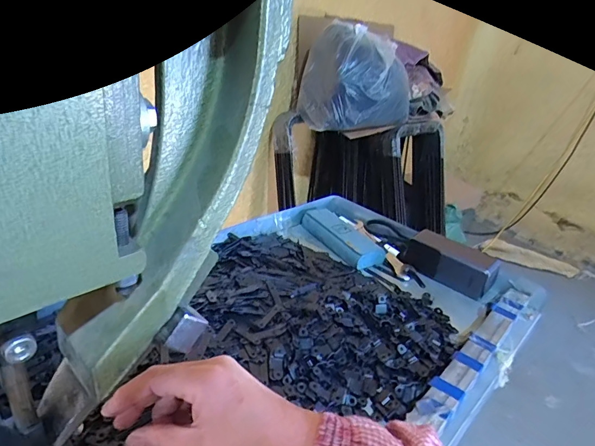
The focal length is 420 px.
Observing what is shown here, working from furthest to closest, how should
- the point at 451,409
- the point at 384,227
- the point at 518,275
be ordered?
the point at 518,275, the point at 384,227, the point at 451,409

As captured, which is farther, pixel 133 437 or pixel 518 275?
pixel 518 275

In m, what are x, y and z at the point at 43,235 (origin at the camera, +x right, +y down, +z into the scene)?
(-0.095, 0.005, 0.158)

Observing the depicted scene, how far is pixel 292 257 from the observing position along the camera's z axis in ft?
2.108

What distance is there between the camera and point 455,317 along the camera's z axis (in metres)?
0.573

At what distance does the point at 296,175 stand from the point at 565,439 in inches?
52.33

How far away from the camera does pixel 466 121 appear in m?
2.583

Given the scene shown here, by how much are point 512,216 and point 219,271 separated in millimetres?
2405

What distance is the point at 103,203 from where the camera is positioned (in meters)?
0.170

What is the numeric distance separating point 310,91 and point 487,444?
1345 millimetres

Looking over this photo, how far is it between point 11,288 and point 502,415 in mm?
1639

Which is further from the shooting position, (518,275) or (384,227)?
(518,275)

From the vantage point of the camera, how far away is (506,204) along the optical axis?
249.5 cm

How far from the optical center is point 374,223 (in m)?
0.763

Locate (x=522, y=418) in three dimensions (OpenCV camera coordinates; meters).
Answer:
(0.766, 0.665, 1.431)

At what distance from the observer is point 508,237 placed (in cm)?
244.5

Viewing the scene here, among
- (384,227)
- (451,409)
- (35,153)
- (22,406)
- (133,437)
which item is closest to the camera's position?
(35,153)

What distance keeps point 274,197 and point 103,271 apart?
151.7cm

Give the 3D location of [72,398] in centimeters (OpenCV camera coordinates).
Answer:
(-12.6, 9.9, 23.6)

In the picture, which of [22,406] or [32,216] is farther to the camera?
[22,406]

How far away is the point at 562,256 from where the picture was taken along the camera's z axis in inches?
90.83

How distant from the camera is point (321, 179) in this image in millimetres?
1862

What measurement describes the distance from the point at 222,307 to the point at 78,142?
0.365 m
